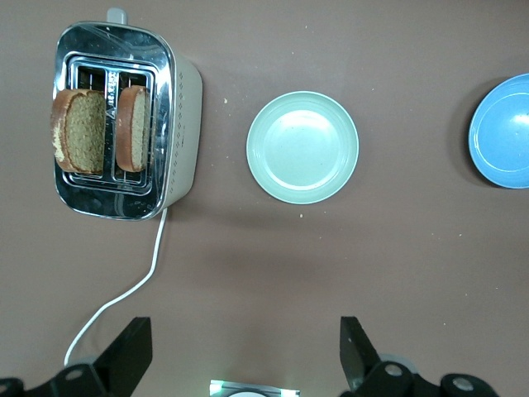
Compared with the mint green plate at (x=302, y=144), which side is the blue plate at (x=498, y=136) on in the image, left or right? Right
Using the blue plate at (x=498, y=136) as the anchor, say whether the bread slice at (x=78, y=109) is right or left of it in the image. Left
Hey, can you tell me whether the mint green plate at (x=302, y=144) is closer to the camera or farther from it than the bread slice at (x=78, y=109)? Farther
